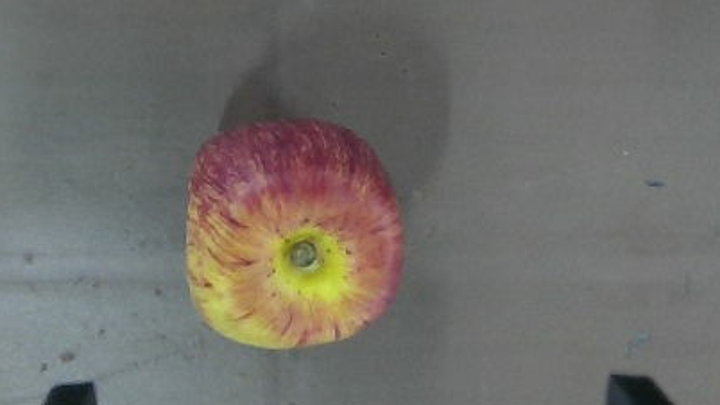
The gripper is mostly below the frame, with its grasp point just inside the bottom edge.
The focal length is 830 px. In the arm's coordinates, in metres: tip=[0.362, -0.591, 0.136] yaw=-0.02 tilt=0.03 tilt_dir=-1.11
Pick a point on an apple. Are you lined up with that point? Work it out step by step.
Apple: at (294, 235)
Spot straight below the gripper: (325, 267)
Error right in the image ≈ -0.008 m
Error up in the image ≈ 0.011 m
Image right, in the arm's axes = (cos(yaw), sin(yaw)) = (cos(-0.02), sin(-0.02)) = (1.000, -0.020)
Image up, in the arm's axes = (-sin(yaw), cos(yaw)) = (0.020, 1.000)
Move = error right · image right + error up · image up = -0.008 · (1.000, -0.020) + 0.011 · (0.020, 1.000) = (-0.008, 0.011) m
Goal = tip + move = (0.362, -0.591) + (-0.008, 0.011) = (0.354, -0.580) m
Length of the move = √((-0.008)² + 0.011²) = 0.014 m
Lined up (within 0.02 m)? 0.014 < 0.02, so yes
